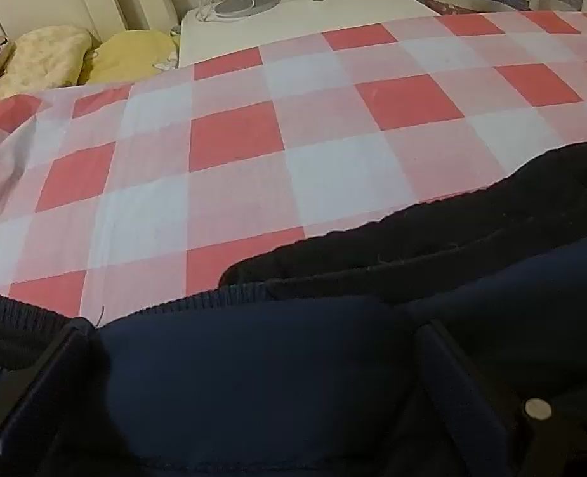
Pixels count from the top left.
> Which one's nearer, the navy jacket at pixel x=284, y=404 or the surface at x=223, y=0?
navy jacket at pixel x=284, y=404
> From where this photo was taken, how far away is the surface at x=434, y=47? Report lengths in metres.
0.270
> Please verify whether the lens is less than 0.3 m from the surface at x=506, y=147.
Yes.
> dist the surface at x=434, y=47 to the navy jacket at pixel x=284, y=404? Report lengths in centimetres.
28.2
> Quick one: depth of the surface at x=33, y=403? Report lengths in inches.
2.8
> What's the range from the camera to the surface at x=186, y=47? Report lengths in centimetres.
73.6
